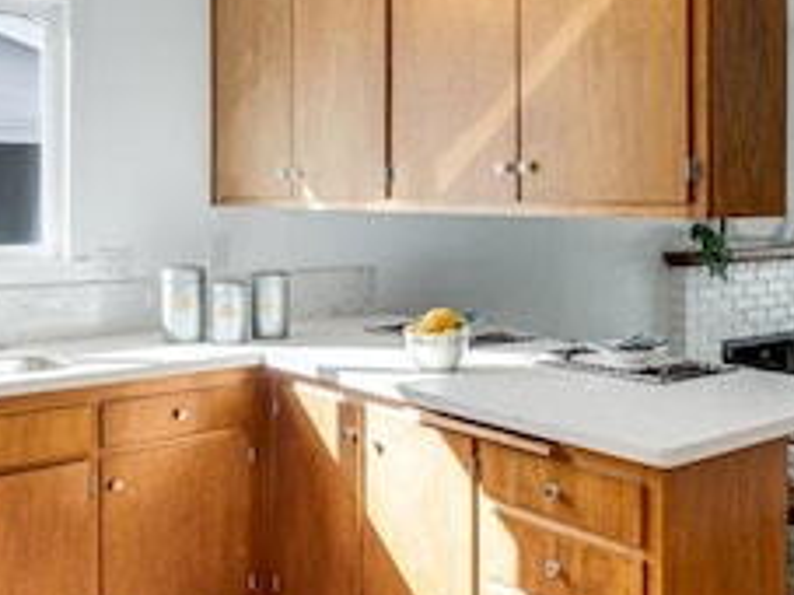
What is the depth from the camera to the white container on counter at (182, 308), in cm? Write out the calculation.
Edges: (182, 264), (182, 342)
Actual size parallel to the image plane ≈ 26.1 cm
Apparent size = 342 - 264 = 78 px
Focal length ≈ 1040 px
Depth = focal length · actual size / apparent size = 1040 · 26.1 / 78 = 348.0 cm
